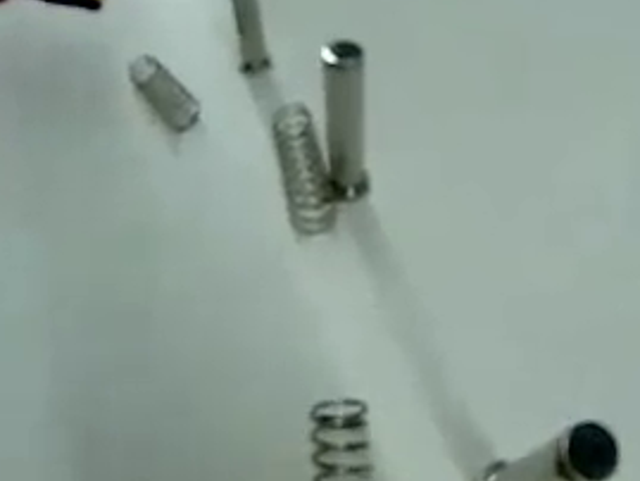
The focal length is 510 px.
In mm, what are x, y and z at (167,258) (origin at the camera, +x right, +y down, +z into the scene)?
(-52, 5, 166)

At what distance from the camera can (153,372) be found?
142mm

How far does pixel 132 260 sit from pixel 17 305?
49 millimetres

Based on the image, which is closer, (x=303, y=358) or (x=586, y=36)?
(x=303, y=358)

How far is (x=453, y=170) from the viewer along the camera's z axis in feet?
0.59

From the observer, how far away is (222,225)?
172 mm

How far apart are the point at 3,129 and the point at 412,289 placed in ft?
0.73

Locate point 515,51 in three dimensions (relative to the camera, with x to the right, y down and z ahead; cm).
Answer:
(9.6, -9.9, 22.9)

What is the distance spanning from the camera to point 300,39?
0.24 meters

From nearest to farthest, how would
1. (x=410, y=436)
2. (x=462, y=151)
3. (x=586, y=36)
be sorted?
1. (x=410, y=436)
2. (x=462, y=151)
3. (x=586, y=36)

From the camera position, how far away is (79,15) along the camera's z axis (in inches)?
11.49

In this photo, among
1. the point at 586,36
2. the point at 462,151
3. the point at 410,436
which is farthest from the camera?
the point at 586,36

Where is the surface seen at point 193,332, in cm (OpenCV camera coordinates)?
(-3.9, 2.7, 14.9)

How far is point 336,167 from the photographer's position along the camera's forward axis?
0.17 m

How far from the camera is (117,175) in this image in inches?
7.57

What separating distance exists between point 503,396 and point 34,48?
32.8 centimetres

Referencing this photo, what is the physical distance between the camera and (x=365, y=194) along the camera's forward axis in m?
0.17

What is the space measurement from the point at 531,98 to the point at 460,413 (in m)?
0.15

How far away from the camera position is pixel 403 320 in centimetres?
14.7

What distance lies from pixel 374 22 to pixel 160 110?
11.8 centimetres

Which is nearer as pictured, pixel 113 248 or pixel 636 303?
pixel 636 303

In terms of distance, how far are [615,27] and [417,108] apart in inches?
6.56

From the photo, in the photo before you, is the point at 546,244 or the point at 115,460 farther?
the point at 546,244
